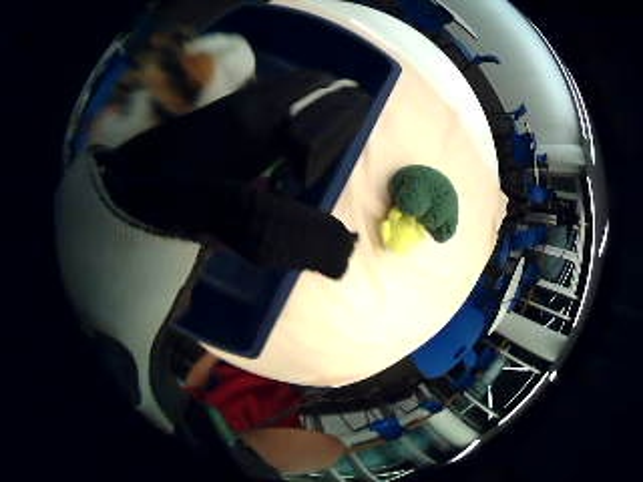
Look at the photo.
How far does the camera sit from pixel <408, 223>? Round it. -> 0.22 metres.
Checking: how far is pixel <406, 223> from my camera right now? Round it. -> 0.22 metres.
